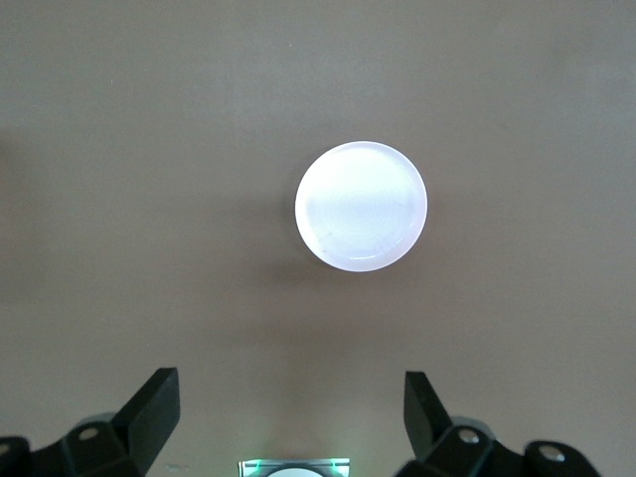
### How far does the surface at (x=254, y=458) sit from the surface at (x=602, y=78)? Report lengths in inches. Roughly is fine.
31 in

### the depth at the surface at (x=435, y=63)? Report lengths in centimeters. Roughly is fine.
51 cm

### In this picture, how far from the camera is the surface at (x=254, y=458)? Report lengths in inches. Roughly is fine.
26 in

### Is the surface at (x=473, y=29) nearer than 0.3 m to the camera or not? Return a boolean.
False

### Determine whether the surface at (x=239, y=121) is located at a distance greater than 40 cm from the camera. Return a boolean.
True

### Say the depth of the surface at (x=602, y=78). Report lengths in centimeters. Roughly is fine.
51 cm

